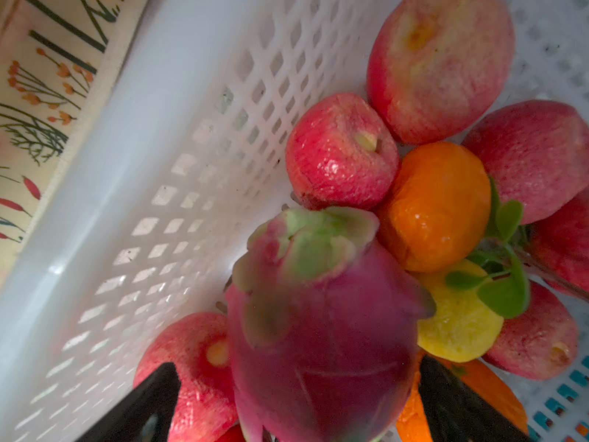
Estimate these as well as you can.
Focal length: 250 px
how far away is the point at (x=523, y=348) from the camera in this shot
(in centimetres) 13.3 cm
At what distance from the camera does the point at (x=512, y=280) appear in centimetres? 9.5 cm
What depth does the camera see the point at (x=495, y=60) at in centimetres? 9.9 cm
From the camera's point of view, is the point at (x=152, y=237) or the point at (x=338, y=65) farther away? the point at (x=338, y=65)
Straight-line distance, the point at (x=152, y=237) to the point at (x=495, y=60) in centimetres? 14.1 cm
